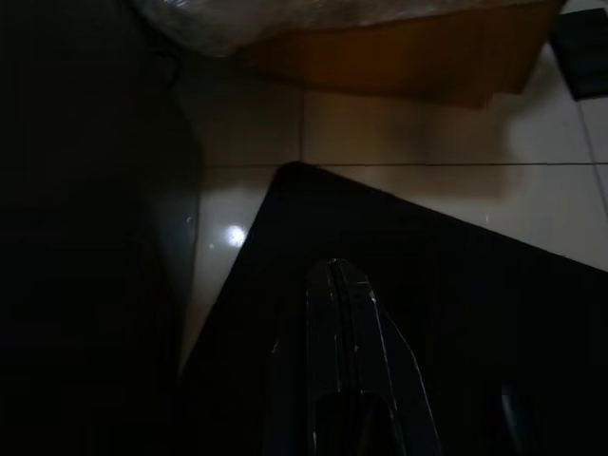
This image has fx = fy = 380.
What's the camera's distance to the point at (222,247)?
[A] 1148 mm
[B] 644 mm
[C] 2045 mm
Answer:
[B] 644 mm
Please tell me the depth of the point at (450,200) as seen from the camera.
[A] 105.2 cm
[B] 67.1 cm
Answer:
[B] 67.1 cm
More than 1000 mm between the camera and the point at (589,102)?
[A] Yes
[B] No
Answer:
[B] No
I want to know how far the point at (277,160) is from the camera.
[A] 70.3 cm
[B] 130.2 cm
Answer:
[A] 70.3 cm
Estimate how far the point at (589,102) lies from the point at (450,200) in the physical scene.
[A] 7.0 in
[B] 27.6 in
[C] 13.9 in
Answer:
[C] 13.9 in
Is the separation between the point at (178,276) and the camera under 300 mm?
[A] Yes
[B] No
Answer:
[B] No
